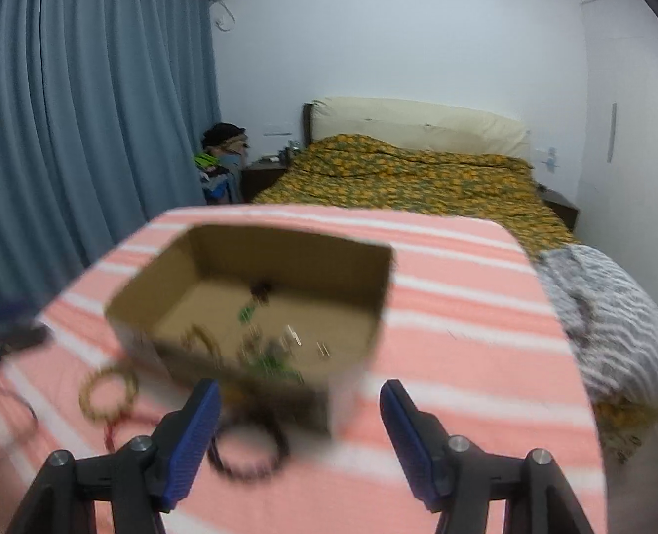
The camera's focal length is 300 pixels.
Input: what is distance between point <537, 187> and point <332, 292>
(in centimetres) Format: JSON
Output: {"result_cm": 250.1}
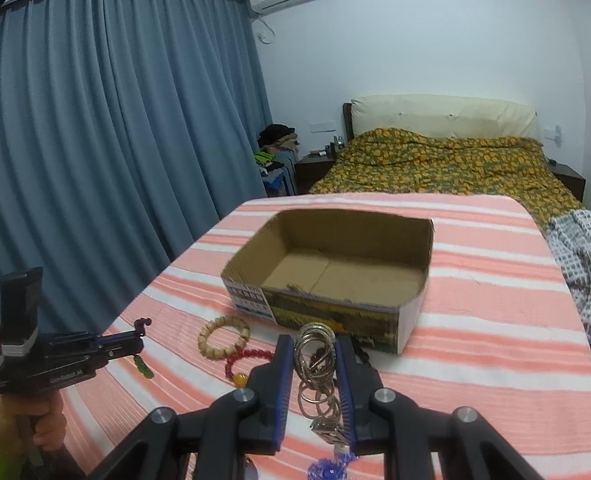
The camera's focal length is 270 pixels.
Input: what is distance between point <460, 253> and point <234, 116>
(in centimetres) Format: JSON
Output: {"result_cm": 196.1}
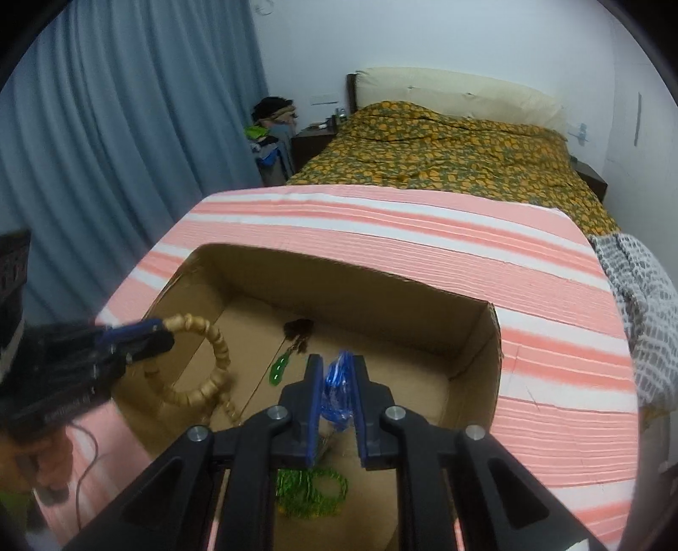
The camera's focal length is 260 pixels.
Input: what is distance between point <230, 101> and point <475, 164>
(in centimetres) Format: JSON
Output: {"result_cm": 161.1}
